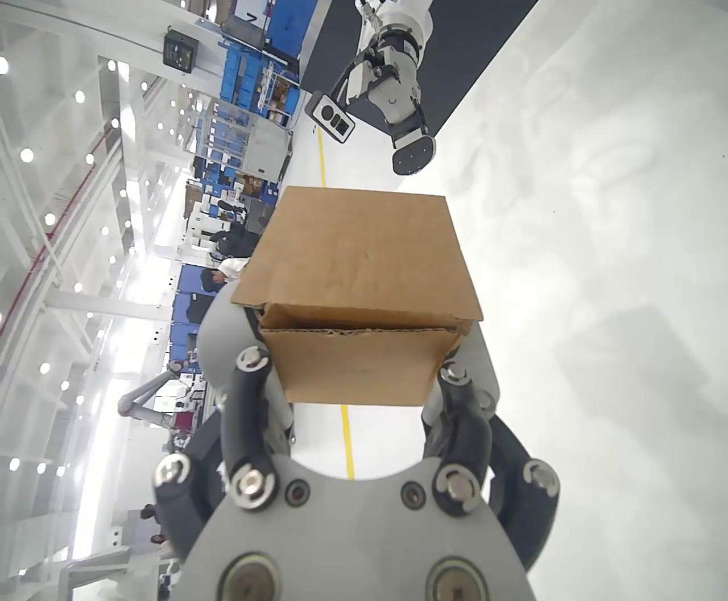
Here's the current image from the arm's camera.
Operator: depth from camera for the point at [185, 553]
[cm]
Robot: Close to 5.7 centimeters.
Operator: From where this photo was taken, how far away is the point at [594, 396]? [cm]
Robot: About 28.2 centimeters from the camera.
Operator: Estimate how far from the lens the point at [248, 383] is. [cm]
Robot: I'd say 7.9 centimeters.
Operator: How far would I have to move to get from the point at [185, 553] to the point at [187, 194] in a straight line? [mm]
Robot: approx 7894 millimeters
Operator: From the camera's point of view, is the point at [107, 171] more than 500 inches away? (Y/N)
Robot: N.
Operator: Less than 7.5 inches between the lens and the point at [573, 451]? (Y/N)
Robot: N.
